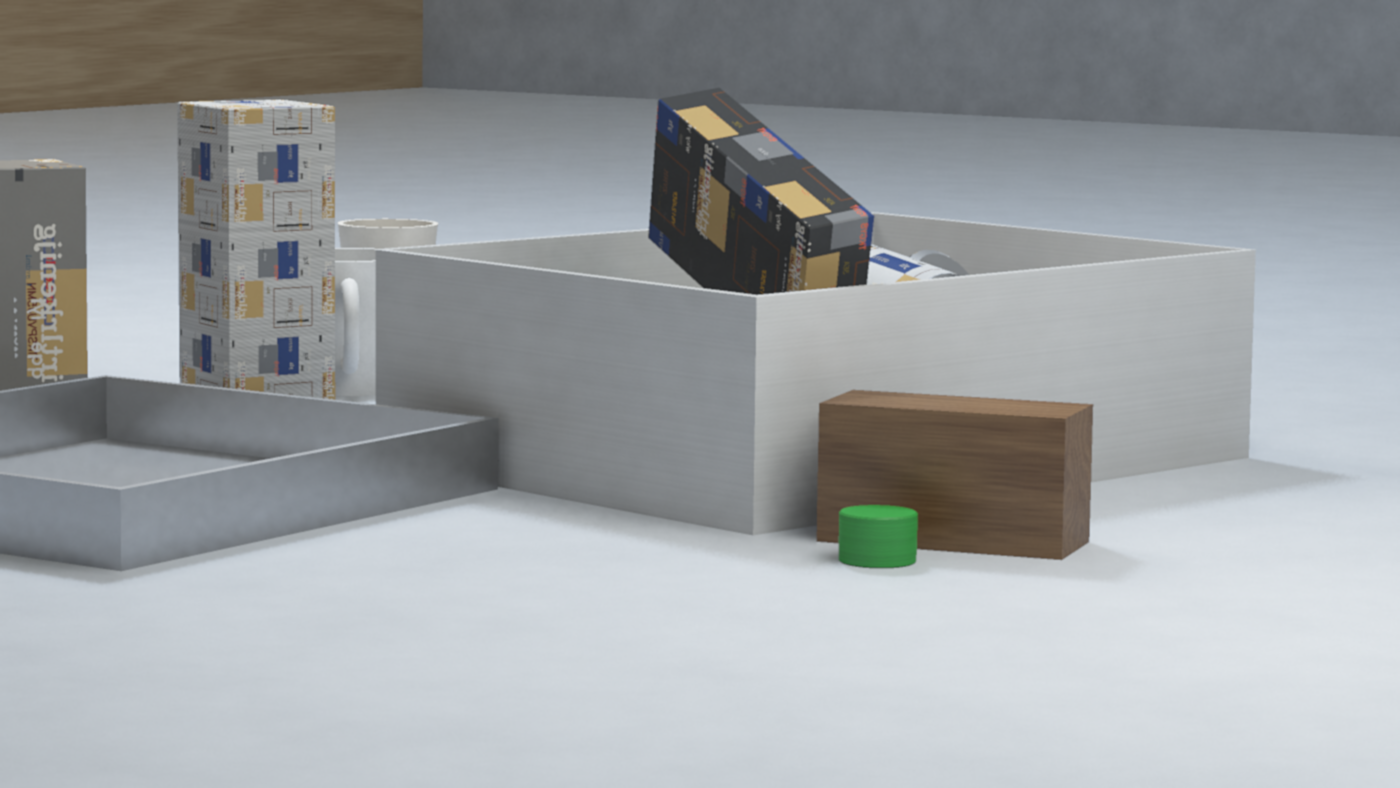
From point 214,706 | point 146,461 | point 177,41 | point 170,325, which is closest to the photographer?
point 214,706

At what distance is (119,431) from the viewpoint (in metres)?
2.117

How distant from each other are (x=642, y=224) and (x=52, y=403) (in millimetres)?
1502

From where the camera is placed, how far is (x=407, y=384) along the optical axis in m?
2.036

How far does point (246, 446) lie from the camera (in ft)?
6.778

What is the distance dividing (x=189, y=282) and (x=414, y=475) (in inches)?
15.07

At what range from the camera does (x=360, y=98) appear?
5.557m

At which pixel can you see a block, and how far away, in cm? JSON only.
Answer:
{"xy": [961, 469], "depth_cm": 180.2}

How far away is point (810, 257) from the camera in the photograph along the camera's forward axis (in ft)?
6.234

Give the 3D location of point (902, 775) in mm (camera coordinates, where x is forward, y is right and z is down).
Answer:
(1351, 74, 139)

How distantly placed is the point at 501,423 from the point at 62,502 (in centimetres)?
30.7

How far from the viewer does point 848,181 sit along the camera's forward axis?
13.433 feet

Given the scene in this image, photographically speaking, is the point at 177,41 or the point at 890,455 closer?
the point at 890,455

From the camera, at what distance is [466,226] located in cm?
349.9

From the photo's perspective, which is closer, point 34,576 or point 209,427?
point 34,576

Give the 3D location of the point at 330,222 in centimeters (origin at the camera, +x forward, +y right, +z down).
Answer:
(222.9, -22.3, -10.3)

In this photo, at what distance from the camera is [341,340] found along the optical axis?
2327 mm

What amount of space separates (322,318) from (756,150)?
384 mm
